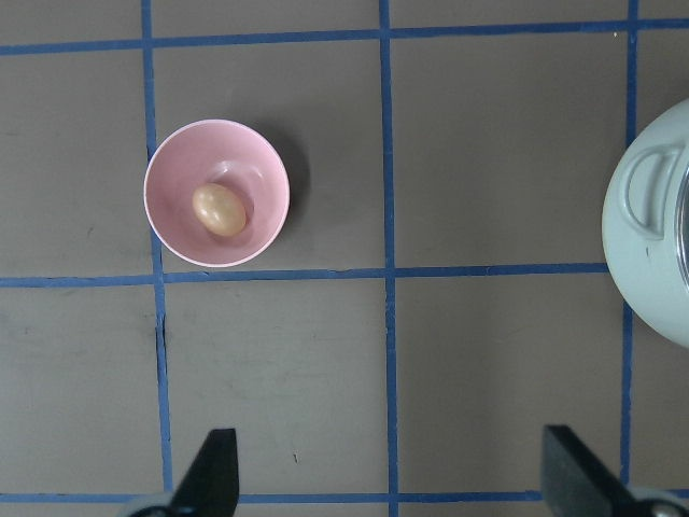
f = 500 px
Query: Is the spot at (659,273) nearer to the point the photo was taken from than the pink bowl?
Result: yes
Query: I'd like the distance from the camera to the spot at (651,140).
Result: In this image, the depth of the spot at (651,140) is roughly 16.5 inches.
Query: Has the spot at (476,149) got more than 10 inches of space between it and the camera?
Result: yes
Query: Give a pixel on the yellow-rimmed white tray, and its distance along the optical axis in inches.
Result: I can't spot any yellow-rimmed white tray.
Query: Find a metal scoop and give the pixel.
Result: I can't spot any metal scoop.
